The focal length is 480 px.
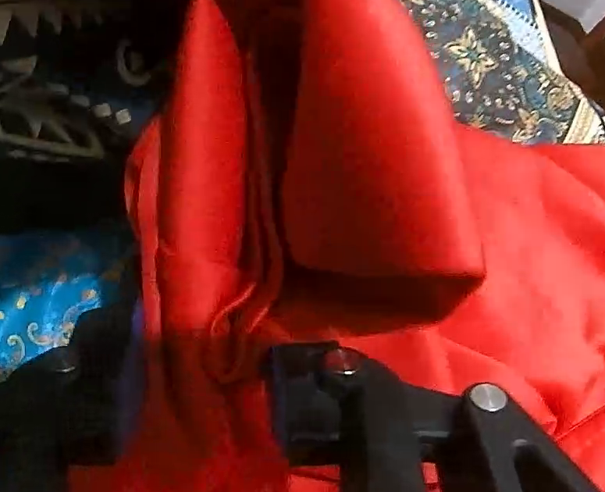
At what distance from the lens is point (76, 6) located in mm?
75

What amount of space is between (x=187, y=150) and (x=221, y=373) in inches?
1.93

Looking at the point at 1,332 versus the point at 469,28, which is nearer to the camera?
the point at 1,332

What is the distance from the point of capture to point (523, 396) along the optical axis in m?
0.15

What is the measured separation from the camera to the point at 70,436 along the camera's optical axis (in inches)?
2.47

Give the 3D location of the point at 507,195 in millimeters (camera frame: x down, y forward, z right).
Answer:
(-17, 190, 87)

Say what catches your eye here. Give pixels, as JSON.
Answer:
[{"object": "large red garment", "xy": [479, 271]}]

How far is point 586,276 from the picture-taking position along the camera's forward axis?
7.51 inches

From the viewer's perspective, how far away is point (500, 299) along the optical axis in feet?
0.55

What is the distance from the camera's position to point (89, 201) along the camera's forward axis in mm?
184

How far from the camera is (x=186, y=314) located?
0.10 m

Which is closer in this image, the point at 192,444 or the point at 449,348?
the point at 192,444

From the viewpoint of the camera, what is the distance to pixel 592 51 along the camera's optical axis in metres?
1.75

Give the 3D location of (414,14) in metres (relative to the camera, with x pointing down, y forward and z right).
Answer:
(-0.124, 0.240, 0.067)

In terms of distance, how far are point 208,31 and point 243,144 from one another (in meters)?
0.02

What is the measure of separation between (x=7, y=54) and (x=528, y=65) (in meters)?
0.29

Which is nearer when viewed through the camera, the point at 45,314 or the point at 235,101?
the point at 235,101

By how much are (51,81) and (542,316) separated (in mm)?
181
